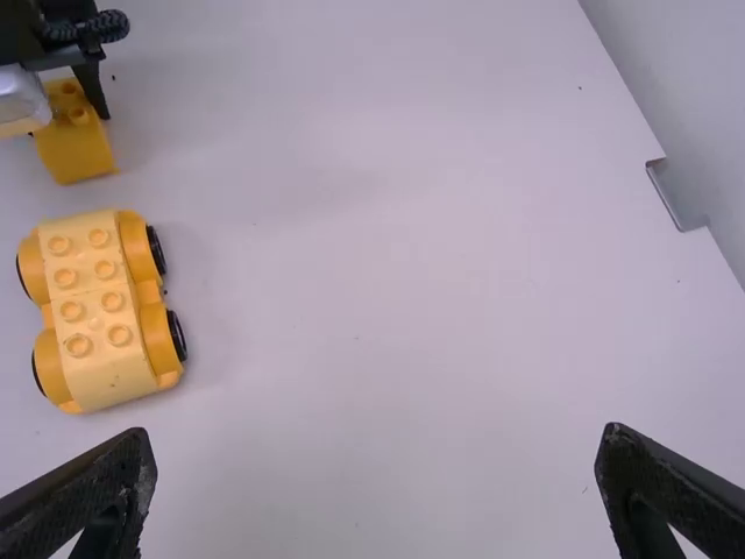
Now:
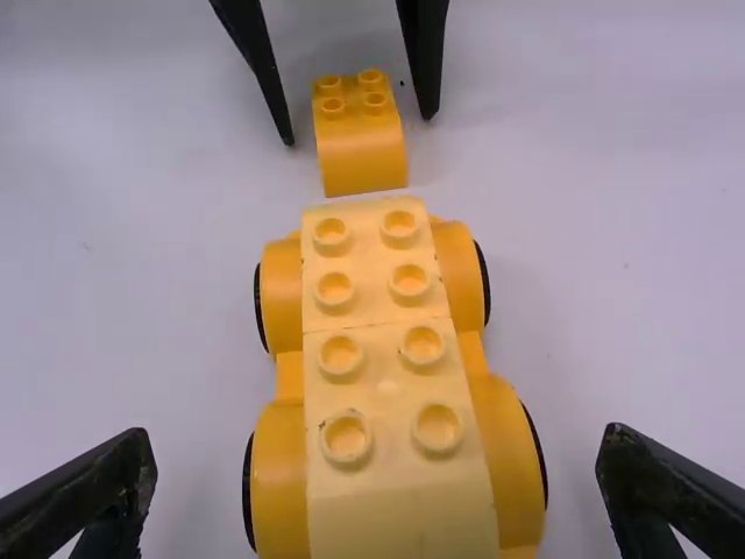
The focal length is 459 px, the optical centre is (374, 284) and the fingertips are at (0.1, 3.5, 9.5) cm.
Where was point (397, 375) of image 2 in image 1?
[100, 314]
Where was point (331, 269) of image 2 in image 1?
[59, 267]
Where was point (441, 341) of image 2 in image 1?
[119, 297]
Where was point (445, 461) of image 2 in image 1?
[124, 347]
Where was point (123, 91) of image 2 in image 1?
out of view
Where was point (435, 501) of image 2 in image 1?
[121, 362]
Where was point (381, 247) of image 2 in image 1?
[88, 249]
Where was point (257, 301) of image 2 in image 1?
[20, 276]
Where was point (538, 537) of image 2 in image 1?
[177, 367]
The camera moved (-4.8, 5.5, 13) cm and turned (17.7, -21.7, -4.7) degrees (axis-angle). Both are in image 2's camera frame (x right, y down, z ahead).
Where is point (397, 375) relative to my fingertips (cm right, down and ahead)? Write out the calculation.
In image 1: (100, 314)
Lens distortion: small
With the camera's turn undone = (100, 314) rotated by (-17.7, 21.7, 4.7) degrees = (285, 436)
Shift in x = 285 - 397 = -112 px
Pixels from centre = 285 - 374 = -89 px
Depth = (focal length * move right - pixels from centre * move ahead) / shift = (459 * (-4.8) - (-89) * 13) / (-112) = (-2203.2 - (-1157)) / (-112) = -1046.2 / (-112) = 9.3 cm
Right of the camera = (x - centre x) * depth / focal length = (397 - 374) * 9.3 / 459 = 0.5 cm
Down from the camera = (y - centre y) * depth / focal length = (375 - 284) * 9.3 / 459 = 1.8 cm
From the fingertips = (right, down, depth) - fingertips = (0.5, 1.8, 9.3) - (0.1, 3.5, 9.5) = (0.4, -1.7, -0.2) cm
Between the fingers? maybe
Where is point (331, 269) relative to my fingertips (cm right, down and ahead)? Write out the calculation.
In image 1: (59, 267)
Lens distortion: small
With the camera's turn undone = (59, 267) rotated by (-17.7, 21.7, 4.7) degrees = (262, 388)
Shift in y = 388 - 269 = 119 px
Pixels from centre = 388 - 284 = 104 px
Depth = (focal length * move down - pixels from centre * move ahead) / shift = (459 * 5.5 - 104 * 13) / 119 = (2524.5 - 1352) / 119 = 1172.5 / 119 = 9.9 cm
Right of the camera = (x - centre x) * depth / focal length = (331 - 374) * 9.9 / 459 = -0.9 cm
Down from the camera = (y - centre y) * depth / focal length = (269 - 284) * 9.9 / 459 = -0.3 cm
From the fingertips = (right, down, depth) - fingertips = (-0.9, -0.3, 9.9) - (0.1, 3.5, 9.5) = (-1.0, -3.8, 0.4) cm
Between the fingers? no
